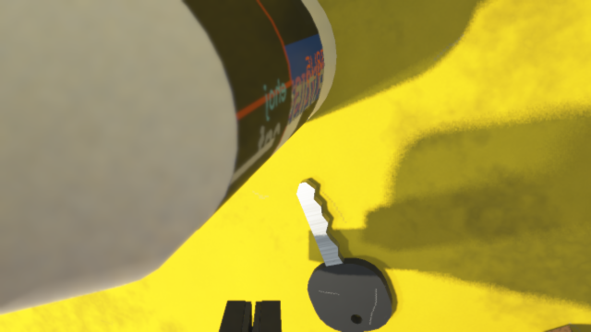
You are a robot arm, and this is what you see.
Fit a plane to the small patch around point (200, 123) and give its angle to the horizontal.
90°
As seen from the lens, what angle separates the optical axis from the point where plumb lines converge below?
27°
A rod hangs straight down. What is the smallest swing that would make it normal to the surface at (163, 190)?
64°
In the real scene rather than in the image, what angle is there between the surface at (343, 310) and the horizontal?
0°
